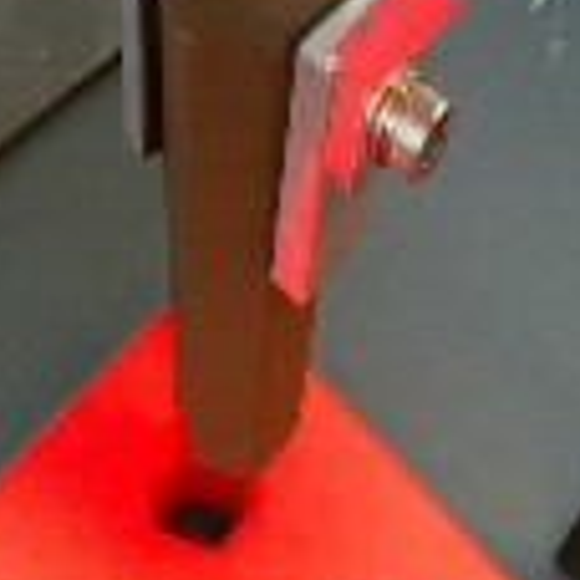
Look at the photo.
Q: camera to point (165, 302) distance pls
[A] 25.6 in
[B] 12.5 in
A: B
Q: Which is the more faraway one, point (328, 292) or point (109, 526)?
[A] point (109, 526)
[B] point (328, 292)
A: B
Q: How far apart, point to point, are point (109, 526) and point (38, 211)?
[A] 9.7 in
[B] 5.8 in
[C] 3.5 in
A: B
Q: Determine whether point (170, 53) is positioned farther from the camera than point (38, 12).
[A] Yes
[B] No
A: B
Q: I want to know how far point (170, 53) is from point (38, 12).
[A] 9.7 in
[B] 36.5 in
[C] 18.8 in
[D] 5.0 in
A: A
